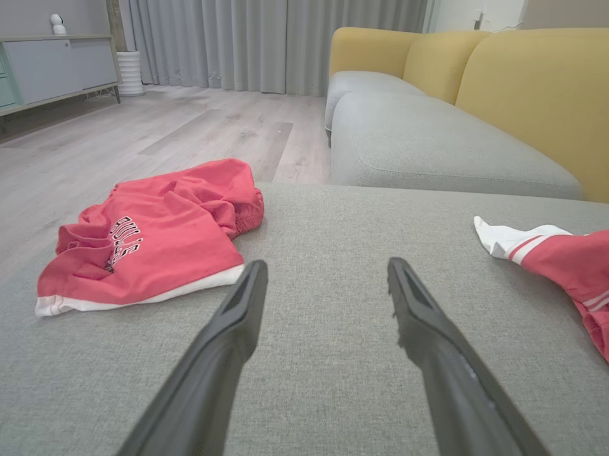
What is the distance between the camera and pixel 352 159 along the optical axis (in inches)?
30.34

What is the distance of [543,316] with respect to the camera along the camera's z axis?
0.239m

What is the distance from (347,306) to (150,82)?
4184 millimetres

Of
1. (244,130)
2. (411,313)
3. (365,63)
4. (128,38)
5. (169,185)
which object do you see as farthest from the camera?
(128,38)

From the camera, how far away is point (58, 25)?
2421mm

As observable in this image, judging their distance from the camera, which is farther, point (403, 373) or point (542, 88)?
point (542, 88)

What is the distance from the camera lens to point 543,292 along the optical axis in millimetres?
262

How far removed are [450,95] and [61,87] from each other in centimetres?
240.6

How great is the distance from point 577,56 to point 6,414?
4.131 feet

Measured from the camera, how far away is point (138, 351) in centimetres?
21.9

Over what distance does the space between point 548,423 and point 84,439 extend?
27.9 cm

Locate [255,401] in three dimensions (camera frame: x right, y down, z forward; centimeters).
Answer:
(-3.1, 10.9, 19.1)

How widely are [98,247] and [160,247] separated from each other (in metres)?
0.059

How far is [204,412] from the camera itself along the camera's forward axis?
0.061 m

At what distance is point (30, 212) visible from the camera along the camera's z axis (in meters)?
1.128

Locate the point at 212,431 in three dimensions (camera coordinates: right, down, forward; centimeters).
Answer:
(-1.9, 4.1, 6.1)

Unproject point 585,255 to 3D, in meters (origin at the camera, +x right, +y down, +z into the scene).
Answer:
(0.224, 0.022, 0.227)

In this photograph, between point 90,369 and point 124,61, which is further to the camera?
point 124,61

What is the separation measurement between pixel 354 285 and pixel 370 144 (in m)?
0.588

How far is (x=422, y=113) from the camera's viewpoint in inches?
42.39

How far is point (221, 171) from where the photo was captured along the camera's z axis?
0.378 m

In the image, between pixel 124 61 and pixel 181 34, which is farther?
pixel 181 34

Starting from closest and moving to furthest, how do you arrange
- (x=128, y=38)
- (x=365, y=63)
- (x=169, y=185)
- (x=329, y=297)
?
(x=329, y=297), (x=169, y=185), (x=365, y=63), (x=128, y=38)
